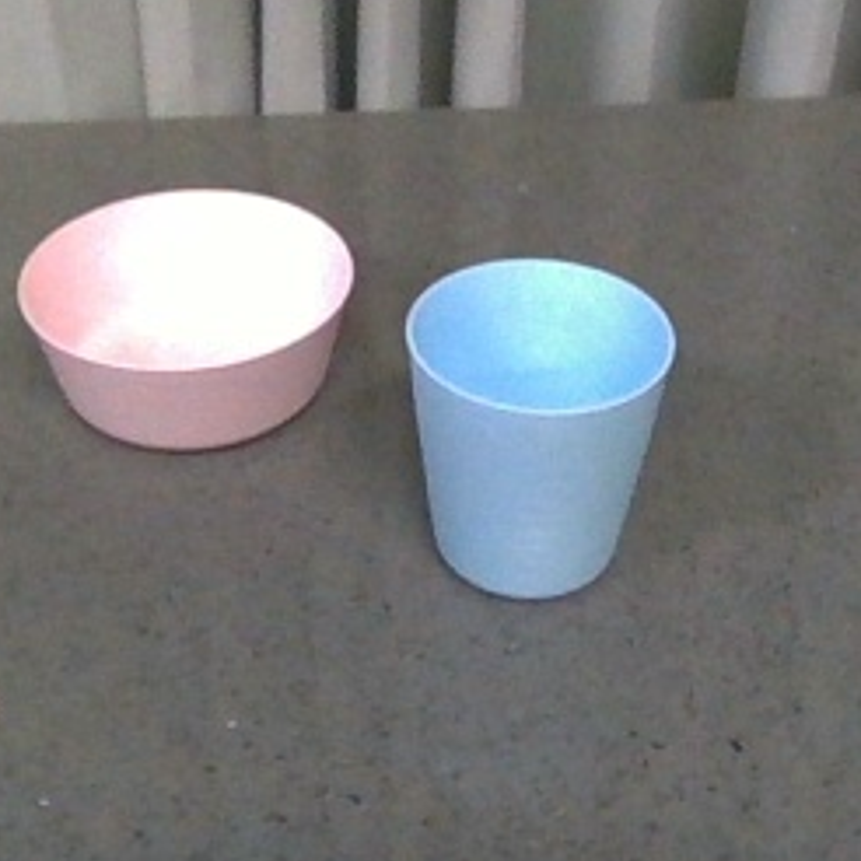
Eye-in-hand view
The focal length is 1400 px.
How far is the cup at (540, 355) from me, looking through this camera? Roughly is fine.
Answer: ~45 centimeters.
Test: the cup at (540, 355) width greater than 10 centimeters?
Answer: Nope.
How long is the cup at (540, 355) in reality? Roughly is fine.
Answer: ~10 centimeters.
